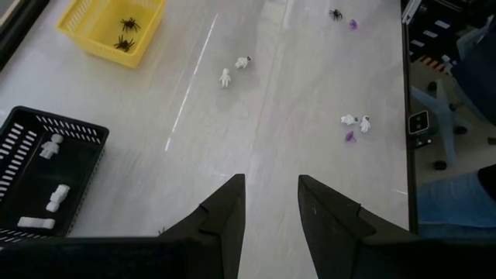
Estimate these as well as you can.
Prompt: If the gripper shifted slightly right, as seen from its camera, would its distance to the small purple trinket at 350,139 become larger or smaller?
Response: smaller

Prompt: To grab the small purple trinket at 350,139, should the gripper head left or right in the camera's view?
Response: right

